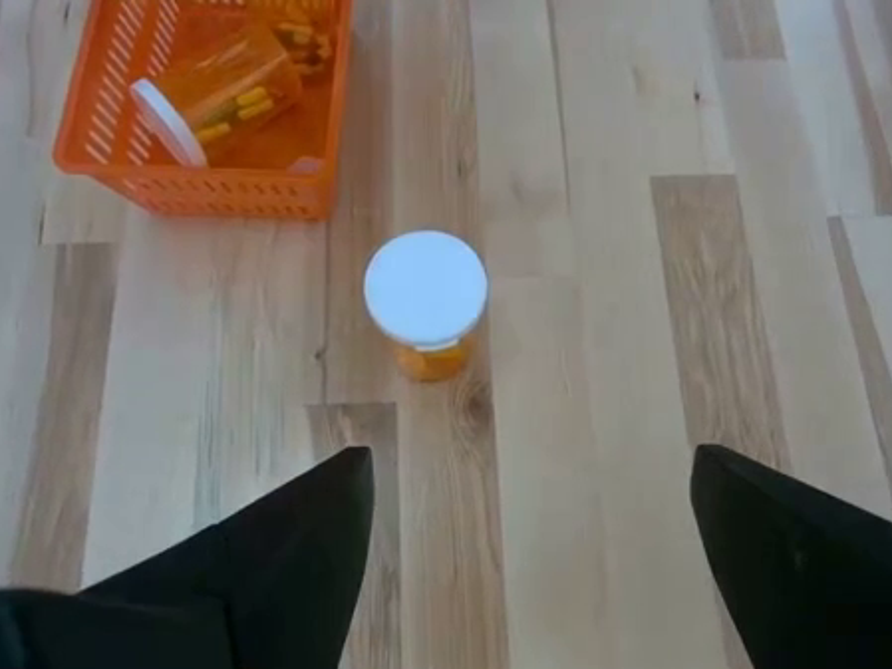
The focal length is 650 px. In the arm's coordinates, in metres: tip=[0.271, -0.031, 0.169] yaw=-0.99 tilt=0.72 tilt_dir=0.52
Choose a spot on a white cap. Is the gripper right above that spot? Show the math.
White cap: at (426, 288)
Where the gripper would land: (482, 559)
Gap right in the image ≈ -0.026 m
Gap up in the image ≈ 0.090 m
Image right, in the arm's axes = (cos(yaw), sin(yaw)) = (cos(-0.99), sin(-0.99)) = (0.549, -0.836)
Image up, in the arm's axes = (-sin(yaw), cos(yaw)) = (0.836, 0.549)
Move = gap right × image right + gap up × image up = -0.026 × (0.549, -0.836) + 0.090 × (0.836, 0.549) = (0.061, 0.071) m
Target = tip + move = (0.271, -0.031) + (0.061, 0.071) = (0.332, 0.040) m
Length of the move = √(0.061² + 0.071²) = 0.094 m
Lined up (within 0.02 m)? 0.094 ≥ 0.02, so no
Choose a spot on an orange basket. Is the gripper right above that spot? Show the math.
Orange basket: at (140, 30)
Where the gripper would land: (482, 559)
Gap right in the image ≈ -0.168 m
Gap up in the image ≈ 0.236 m
Image right, in the arm's axes = (cos(yaw), sin(yaw)) = (cos(-0.99), sin(-0.99)) = (0.549, -0.836)
Image up, in the arm's axes = (-sin(yaw), cos(yaw)) = (0.836, 0.549)
Move = gap right × image right + gap up × image up = -0.168 × (0.549, -0.836) + 0.236 × (0.836, 0.549) = (0.105, 0.270) m
Target = tip + move = (0.271, -0.031) + (0.105, 0.270) = (0.376, 0.239) m
Length of the move = √(0.105² + 0.270²) = 0.290 m
Lined up (within 0.02 m)? 0.290 ≥ 0.02, so no
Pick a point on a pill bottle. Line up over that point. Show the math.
Pill bottle: at (227, 88)
Where the gripper would land: (482, 559)
Gap right in the image ≈ -0.128 m
Gap up in the image ≈ 0.215 m
Image right, in the arm's axes = (cos(yaw), sin(yaw)) = (cos(-0.99), sin(-0.99)) = (0.549, -0.836)
Image up, in the arm's axes = (-sin(yaw), cos(yaw)) = (0.836, 0.549)
Move = gap right × image right + gap up × image up = -0.128 × (0.549, -0.836) + 0.215 × (0.836, 0.549) = (0.109, 0.225) m
Target = tip + move = (0.271, -0.031) + (0.109, 0.225) = (0.380, 0.194) m
Length of the move = √(0.109² + 0.225²) = 0.250 m
Already lined up (within 0.02 m)? 0.250 ≥ 0.02, so no
